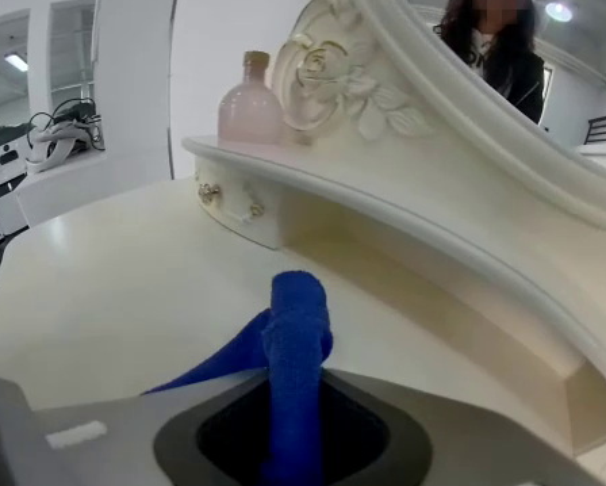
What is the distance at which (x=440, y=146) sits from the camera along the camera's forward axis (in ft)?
0.564

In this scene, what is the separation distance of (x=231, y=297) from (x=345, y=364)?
0.101 metres

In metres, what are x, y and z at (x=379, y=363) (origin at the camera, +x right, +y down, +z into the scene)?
(0.056, 0.085, 0.126)

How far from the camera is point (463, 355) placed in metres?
0.135

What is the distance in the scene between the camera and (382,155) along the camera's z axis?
0.690 ft

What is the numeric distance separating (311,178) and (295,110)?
17.1cm

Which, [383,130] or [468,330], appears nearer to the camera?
[468,330]

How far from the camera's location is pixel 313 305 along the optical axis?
100mm

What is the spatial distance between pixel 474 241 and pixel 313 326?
0.107 metres

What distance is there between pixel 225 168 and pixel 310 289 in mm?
156

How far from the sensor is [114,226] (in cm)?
20.7

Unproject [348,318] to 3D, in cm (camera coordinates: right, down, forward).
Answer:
(3.7, 6.1, 15.5)

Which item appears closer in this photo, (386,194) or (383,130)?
(386,194)

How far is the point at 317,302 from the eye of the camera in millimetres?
102

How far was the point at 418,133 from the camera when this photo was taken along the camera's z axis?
18.0 centimetres

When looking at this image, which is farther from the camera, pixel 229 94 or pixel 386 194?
pixel 229 94

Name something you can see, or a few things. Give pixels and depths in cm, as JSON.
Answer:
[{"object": "blue cloth", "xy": [300, 322], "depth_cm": 9.0}]

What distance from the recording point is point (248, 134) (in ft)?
0.708
